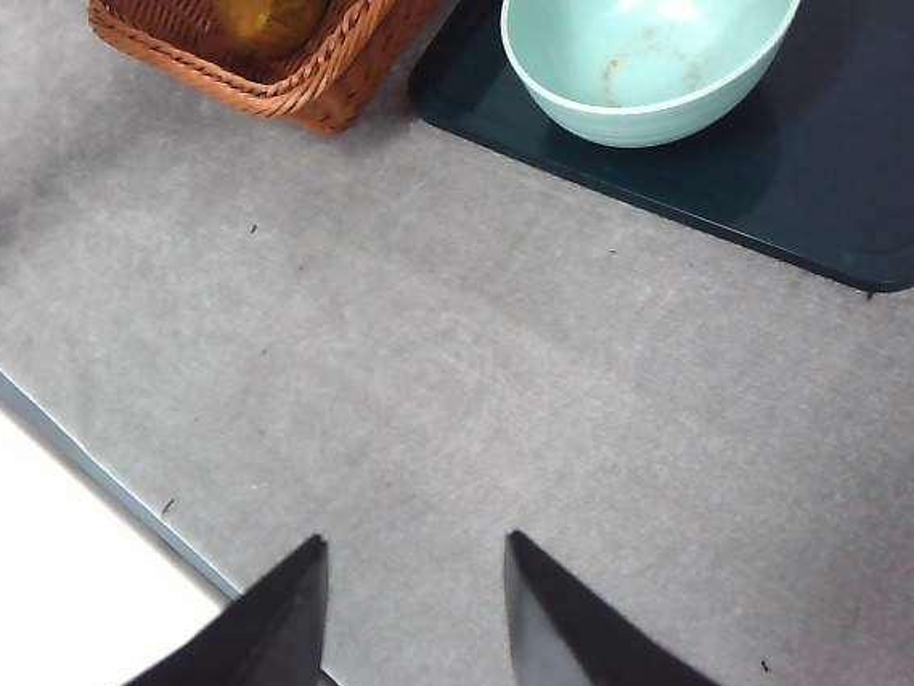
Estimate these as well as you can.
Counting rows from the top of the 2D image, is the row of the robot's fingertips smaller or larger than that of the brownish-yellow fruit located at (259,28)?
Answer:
larger
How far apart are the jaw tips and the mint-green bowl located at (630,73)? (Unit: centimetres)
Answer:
31.1
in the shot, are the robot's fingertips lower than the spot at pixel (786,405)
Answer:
yes
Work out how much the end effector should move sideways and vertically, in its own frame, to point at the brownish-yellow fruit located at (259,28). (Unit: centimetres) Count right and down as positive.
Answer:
(-8.4, -11.0)
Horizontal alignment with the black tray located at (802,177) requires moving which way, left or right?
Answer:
right
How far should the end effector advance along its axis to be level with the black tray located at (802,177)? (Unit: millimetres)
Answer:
217
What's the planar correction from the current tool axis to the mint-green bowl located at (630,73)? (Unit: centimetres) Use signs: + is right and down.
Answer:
(10.5, -8.5)
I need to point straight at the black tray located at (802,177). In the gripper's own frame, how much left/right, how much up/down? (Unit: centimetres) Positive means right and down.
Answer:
(16.6, -4.2)
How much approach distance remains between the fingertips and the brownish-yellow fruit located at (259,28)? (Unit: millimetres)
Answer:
339
